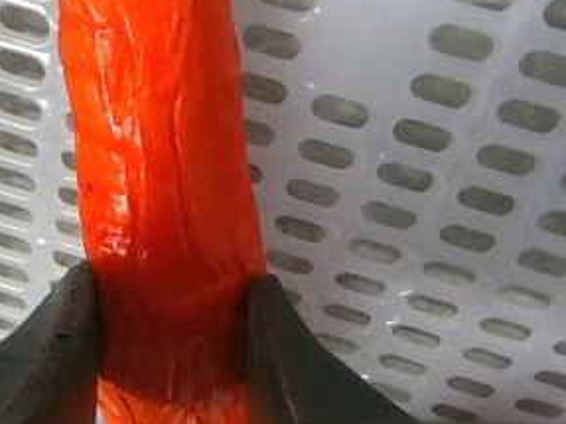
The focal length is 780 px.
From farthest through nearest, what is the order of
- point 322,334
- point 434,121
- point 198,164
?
point 322,334
point 434,121
point 198,164

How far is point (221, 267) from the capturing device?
0.13m

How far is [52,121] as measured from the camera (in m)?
0.16

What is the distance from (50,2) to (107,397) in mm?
74

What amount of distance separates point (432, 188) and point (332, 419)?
3.19 inches

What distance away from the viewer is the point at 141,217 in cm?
12.6

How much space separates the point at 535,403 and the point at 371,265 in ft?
0.17

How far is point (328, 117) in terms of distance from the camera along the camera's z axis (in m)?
0.15

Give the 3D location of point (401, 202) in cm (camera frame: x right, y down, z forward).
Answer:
(2.3, -0.2, 15.6)

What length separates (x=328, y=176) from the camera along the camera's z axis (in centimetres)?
15.5

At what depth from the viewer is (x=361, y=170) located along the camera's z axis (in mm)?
153

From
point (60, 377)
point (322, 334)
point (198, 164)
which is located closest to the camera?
point (60, 377)

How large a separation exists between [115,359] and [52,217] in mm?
50

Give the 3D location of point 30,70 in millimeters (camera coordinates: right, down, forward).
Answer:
(-51, -29, 151)

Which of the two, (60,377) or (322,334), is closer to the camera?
(60,377)

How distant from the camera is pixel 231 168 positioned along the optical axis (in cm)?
12.9

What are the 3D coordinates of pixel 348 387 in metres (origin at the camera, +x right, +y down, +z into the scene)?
(0.007, 0.020, 0.090)

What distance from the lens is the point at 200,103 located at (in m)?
0.12

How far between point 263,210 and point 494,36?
0.184 ft

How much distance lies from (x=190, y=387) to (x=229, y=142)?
44 mm

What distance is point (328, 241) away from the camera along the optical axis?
6.45 inches

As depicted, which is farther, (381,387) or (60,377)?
(381,387)
